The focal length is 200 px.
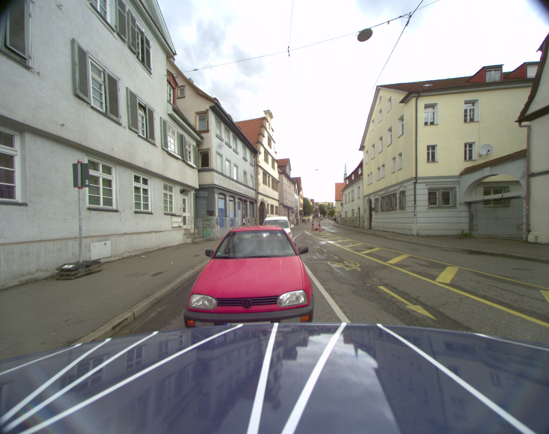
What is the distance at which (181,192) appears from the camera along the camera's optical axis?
11.8m

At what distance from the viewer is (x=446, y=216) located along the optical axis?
1634 cm

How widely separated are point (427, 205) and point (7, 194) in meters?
21.8

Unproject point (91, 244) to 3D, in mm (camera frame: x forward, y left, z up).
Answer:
(6261, 5686, -870)

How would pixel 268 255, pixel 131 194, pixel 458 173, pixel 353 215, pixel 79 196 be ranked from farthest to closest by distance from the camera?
pixel 353 215 → pixel 458 173 → pixel 131 194 → pixel 79 196 → pixel 268 255

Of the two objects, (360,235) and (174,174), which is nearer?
(174,174)

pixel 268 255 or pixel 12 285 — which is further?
pixel 12 285

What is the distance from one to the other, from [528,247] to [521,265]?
12.3 ft

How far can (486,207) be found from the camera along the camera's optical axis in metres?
11.3

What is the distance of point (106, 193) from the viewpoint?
719 centimetres

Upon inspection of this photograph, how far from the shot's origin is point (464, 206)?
1624cm

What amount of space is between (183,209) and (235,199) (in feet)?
18.9

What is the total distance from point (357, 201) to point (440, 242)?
12.7 metres

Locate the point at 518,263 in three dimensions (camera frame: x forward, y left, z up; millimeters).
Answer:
(6304, -7804, -1505)

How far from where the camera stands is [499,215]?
35.3 feet

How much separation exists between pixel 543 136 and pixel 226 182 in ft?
57.7

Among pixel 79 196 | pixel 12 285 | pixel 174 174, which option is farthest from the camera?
pixel 174 174

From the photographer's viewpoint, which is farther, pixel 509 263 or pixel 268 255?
pixel 509 263

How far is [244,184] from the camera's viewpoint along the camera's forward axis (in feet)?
69.5

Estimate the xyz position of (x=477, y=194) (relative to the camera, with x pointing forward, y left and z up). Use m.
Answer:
(11.78, -12.02, 1.32)

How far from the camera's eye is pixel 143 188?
906 cm

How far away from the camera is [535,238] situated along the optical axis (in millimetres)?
9006

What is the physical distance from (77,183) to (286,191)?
63652 millimetres
